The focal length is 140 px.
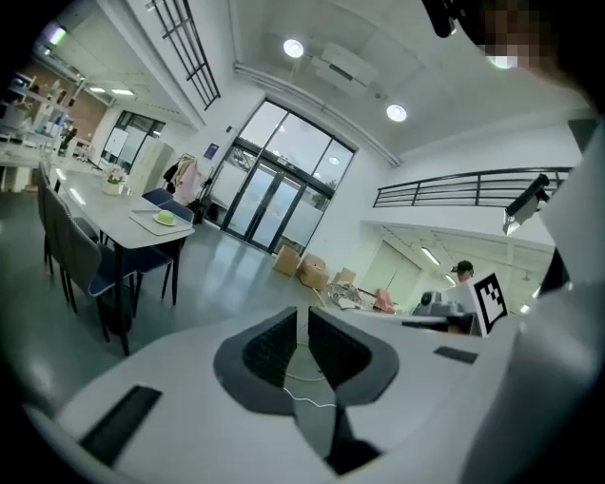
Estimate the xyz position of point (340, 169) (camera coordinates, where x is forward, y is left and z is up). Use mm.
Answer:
(4514, -1284, 2469)

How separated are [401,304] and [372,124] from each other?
304.16 inches

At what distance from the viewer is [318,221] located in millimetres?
4675

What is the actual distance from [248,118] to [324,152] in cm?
272.7

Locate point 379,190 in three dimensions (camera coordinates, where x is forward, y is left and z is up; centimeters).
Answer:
(459.6, -272.0, 182.0)

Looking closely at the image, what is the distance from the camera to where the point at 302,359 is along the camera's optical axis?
4.015 feet

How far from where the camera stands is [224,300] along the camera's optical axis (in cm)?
158.1

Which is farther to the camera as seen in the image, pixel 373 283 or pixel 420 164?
pixel 373 283

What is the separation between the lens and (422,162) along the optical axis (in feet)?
10.55

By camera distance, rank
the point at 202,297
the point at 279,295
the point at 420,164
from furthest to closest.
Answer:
the point at 420,164
the point at 279,295
the point at 202,297

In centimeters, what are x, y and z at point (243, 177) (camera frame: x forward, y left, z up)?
(391.8, 178.5, 194.5)

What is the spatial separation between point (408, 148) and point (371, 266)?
4383mm

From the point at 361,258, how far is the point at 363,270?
1.696 ft

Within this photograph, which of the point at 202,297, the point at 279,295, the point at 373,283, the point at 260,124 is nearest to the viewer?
the point at 202,297

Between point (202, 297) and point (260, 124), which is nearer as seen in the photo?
point (202, 297)

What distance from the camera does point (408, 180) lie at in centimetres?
355.3

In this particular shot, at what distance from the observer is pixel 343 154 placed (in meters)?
4.45

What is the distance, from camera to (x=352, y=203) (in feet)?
14.91

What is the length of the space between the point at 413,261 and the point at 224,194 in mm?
7981

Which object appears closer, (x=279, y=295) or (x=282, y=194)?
(x=279, y=295)

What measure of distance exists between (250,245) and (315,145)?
389.6 centimetres

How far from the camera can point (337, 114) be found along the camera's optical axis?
3.54m

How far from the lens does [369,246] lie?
4951 mm
